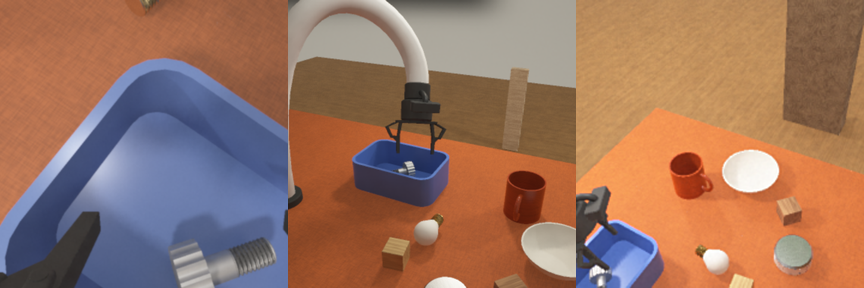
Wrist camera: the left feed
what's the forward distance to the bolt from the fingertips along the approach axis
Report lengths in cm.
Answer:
4.8
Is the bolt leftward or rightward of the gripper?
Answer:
right
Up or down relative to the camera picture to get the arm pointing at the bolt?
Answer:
down
